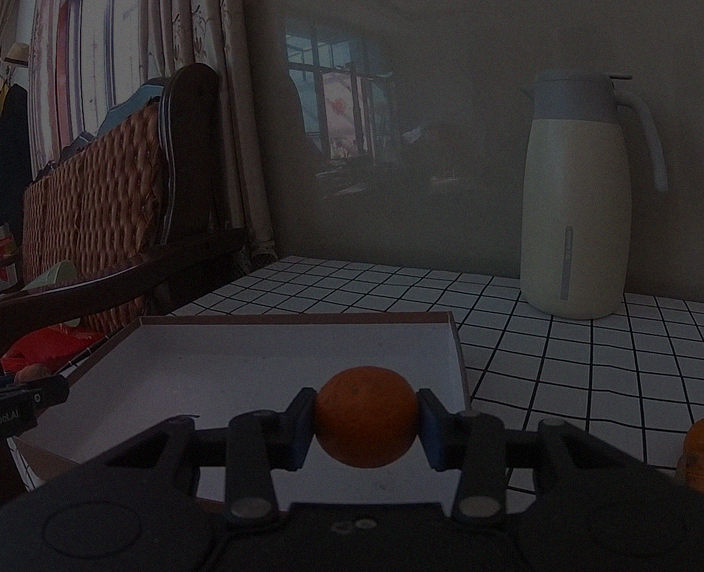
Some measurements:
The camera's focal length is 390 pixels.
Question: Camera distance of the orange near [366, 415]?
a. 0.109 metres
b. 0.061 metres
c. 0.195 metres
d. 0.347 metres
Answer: a

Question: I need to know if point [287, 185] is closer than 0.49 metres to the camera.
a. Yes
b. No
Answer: b

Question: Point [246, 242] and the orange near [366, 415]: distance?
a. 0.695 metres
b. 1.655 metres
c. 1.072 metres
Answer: a

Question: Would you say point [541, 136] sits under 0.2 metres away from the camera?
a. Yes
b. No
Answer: b

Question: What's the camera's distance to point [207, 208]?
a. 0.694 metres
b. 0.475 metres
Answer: a

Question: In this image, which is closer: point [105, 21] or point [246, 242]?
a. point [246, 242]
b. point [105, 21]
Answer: a

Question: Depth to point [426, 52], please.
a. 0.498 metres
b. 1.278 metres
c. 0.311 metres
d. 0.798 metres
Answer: a

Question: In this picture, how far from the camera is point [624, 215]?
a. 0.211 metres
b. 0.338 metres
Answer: b

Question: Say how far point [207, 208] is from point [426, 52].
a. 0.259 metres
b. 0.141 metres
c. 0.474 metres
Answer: c

